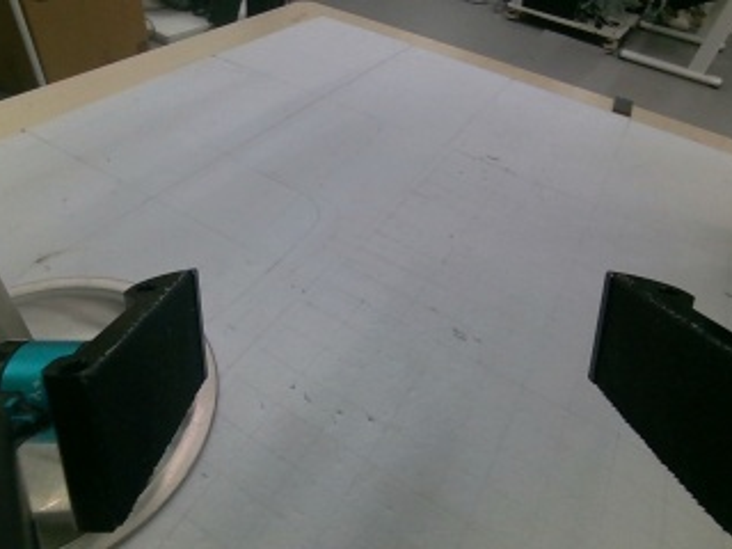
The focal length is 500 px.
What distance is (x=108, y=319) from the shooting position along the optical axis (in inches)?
9.48

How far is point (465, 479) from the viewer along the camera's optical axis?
21.3 cm

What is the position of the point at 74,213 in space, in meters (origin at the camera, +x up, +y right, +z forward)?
(0.037, -0.179, 0.295)

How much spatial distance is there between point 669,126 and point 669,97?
2255mm

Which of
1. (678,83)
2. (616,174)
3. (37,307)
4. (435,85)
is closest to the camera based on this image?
(37,307)

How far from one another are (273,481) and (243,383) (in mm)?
49

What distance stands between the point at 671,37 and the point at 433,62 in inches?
136.96

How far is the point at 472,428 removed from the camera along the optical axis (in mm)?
231

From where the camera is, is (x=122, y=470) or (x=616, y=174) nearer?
(x=122, y=470)

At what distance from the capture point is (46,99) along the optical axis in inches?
16.36

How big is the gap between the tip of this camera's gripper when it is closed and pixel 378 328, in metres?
0.15

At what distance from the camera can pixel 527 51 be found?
2.59m

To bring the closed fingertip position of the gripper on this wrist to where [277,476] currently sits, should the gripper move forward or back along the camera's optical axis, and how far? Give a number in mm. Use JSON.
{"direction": "forward", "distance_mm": 88}

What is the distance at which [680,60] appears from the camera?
285.9cm

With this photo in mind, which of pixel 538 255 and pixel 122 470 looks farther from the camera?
pixel 538 255

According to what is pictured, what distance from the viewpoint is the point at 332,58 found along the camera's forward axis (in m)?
0.53

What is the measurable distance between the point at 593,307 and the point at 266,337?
0.642ft

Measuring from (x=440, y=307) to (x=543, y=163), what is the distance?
212 millimetres

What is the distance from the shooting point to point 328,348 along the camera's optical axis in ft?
0.83

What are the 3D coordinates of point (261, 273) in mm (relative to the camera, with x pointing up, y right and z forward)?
(1, -60, 283)

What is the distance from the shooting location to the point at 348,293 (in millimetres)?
281

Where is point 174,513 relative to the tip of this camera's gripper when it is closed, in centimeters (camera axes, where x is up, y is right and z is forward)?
(-8.4, -7.9, 7.1)

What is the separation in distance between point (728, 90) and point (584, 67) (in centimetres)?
77.7

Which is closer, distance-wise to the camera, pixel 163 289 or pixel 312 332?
pixel 163 289

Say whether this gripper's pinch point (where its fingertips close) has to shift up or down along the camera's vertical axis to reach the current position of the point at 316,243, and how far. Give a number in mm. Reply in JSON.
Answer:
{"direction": "up", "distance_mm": 25}

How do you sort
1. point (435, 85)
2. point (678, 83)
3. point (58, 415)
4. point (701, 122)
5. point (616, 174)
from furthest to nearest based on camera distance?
point (678, 83), point (701, 122), point (435, 85), point (616, 174), point (58, 415)

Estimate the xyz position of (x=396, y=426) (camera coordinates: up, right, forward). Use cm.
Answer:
(-6.9, 1.4, 22.6)
